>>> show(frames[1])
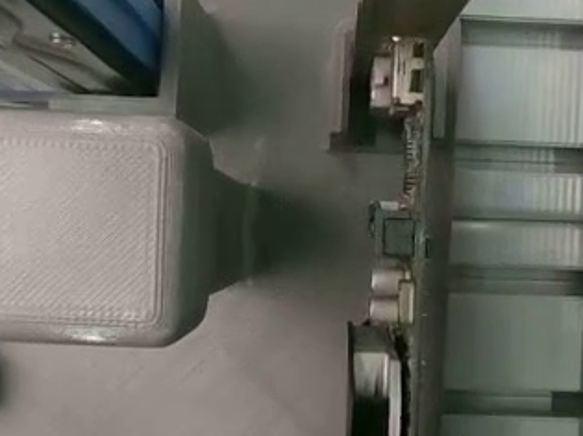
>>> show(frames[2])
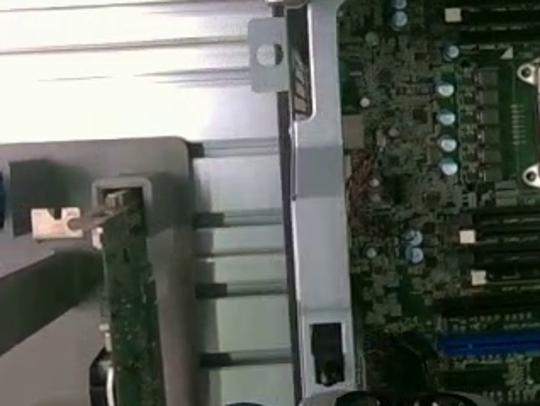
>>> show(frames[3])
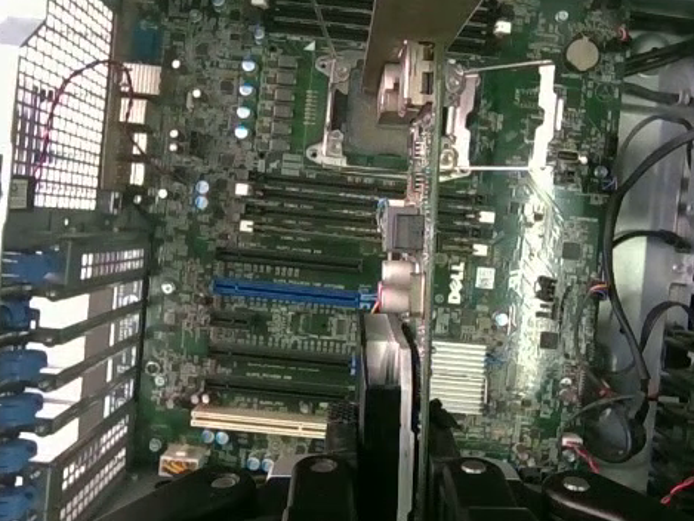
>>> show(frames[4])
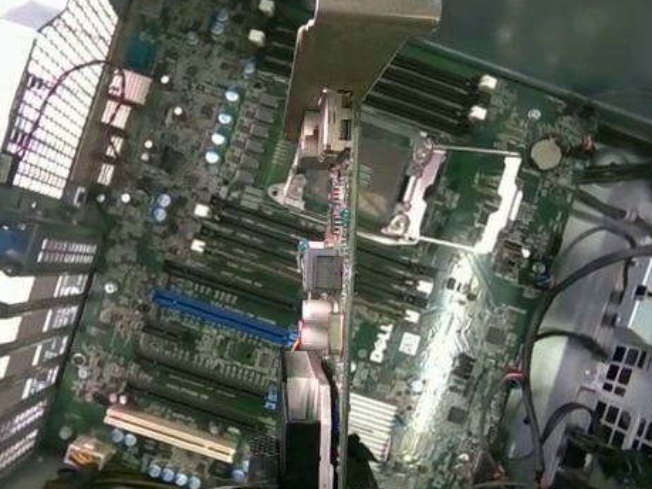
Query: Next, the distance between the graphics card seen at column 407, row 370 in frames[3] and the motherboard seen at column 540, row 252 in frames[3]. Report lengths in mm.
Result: about 261 millimetres
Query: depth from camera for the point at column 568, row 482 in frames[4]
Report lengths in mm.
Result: about 320 millimetres
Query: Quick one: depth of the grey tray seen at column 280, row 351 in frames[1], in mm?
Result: about 228 millimetres
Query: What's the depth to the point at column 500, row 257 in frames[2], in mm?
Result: about 347 millimetres
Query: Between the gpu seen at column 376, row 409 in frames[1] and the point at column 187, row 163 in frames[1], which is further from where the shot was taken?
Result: the gpu seen at column 376, row 409 in frames[1]
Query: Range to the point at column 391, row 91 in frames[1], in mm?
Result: about 155 millimetres
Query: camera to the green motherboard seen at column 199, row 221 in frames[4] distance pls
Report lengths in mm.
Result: about 357 millimetres
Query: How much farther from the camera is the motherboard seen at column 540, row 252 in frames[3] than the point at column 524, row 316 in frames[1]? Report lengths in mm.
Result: 135 millimetres
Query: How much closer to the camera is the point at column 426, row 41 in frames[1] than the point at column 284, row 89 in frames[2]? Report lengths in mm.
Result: 77 millimetres
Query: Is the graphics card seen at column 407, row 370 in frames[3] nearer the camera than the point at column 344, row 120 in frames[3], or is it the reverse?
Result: the graphics card seen at column 407, row 370 in frames[3]
